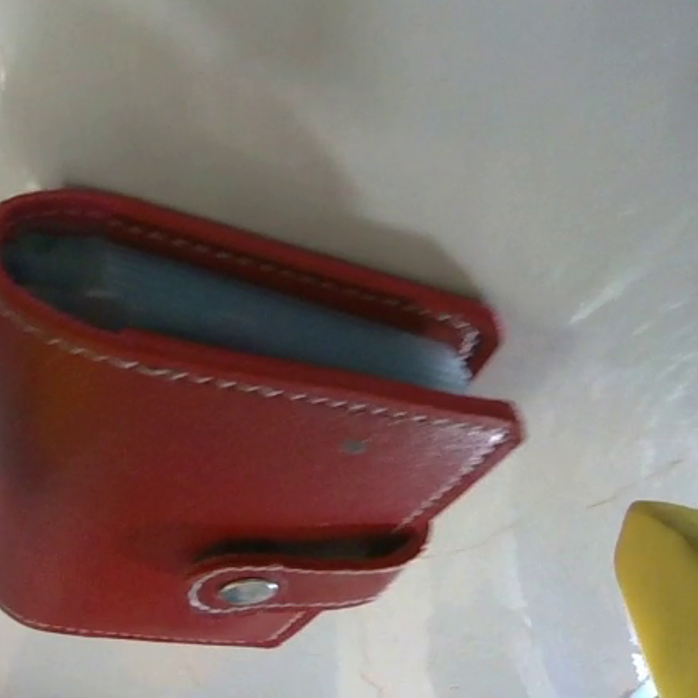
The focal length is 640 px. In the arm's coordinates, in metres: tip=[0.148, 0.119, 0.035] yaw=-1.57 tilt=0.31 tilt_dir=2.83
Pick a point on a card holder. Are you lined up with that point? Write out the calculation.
Card holder: pixel (232, 429)
Where the gripper would land: (304, 506)
Offset right in the picture ≈ -0.009 m
Offset up in the picture ≈ 0.021 m
Picture right, in the arm's axes = (cos(yaw), sin(yaw)) = (cos(-1.57), sin(-1.57)) = (0.001, -1.000)
Picture up, in the arm's axes = (-sin(yaw), cos(yaw)) = (1.000, 0.001)
Move = offset right × picture right + offset up × picture up = -0.009 × (0.001, -1.000) + 0.021 × (1.000, 0.001) = (0.021, 0.009) m
New position = tip + move = (0.148, 0.119) + (0.021, 0.009) = (0.169, 0.128) m
Length of the move = √(0.021² + 0.009²) = 0.023 m
Lined up (within 0.02 m)? 0.023 ≥ 0.02, so no
